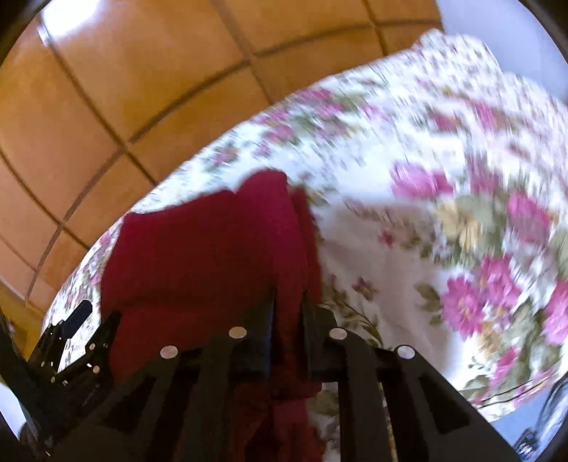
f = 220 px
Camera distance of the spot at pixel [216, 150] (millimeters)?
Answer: Roughly 407 millimeters.
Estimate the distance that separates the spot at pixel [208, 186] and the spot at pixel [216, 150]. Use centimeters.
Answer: Roughly 12.0 centimeters.
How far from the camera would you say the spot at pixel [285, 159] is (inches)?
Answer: Roughly 11.7 inches.
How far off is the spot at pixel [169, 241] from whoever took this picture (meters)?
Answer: Roughly 0.173 meters.
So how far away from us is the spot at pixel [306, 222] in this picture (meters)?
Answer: Roughly 0.189 meters.
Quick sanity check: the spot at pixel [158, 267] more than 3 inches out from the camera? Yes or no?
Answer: Yes.
